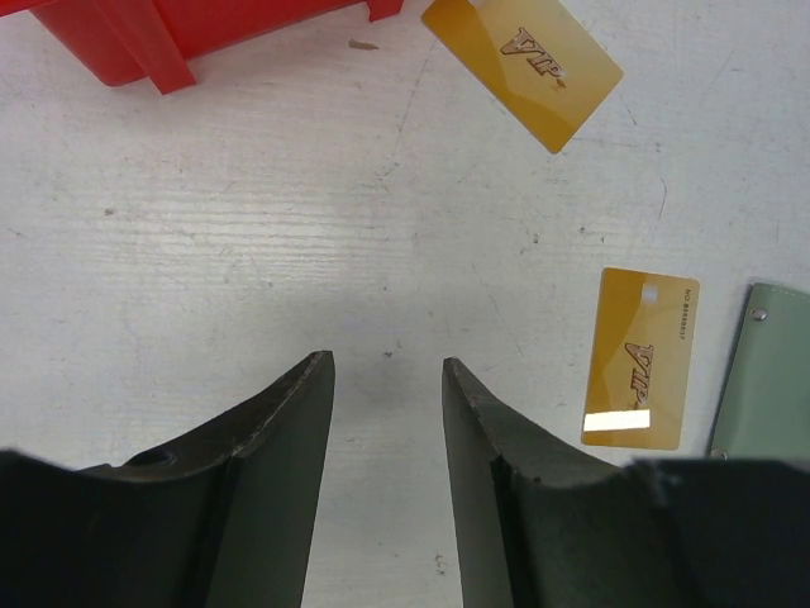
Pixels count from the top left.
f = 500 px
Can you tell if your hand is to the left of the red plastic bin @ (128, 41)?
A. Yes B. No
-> B
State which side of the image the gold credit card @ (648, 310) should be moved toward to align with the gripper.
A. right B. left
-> B
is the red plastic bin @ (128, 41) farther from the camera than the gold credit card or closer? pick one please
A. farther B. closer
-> B
